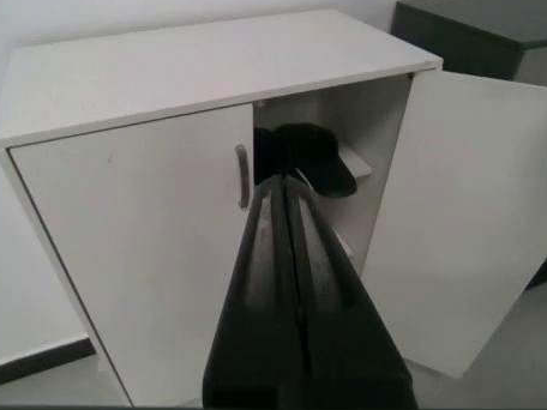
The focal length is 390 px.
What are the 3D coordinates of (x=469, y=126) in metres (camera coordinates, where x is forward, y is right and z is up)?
(0.515, 0.247, 0.099)

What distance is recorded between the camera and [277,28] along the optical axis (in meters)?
0.577

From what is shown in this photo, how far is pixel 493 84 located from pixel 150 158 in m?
0.399

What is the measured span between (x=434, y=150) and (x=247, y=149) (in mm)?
270

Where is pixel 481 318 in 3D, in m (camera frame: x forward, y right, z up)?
(0.706, 0.359, -0.196)

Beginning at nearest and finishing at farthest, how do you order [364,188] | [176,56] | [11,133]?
1. [11,133]
2. [176,56]
3. [364,188]

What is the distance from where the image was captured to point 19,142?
335 mm

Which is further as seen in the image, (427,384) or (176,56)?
(427,384)

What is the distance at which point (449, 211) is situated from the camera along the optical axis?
602mm

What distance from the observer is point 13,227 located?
68.3 cm

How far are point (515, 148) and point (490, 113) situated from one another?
0.192ft

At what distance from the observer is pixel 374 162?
65.2cm

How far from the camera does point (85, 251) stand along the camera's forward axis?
0.433 metres

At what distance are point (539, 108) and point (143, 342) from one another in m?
0.599

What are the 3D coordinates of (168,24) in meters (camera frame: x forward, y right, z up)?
(0.594, -0.160, 0.275)

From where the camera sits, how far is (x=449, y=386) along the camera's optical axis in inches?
39.09

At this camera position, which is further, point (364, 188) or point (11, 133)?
point (364, 188)

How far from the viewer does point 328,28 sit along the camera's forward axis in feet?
1.893

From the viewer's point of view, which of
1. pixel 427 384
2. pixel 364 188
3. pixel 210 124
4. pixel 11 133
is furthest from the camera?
pixel 427 384

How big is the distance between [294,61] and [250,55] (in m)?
0.057

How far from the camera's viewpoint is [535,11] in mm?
699

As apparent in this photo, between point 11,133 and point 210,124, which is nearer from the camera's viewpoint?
point 11,133

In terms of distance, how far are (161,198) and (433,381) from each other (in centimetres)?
88.2
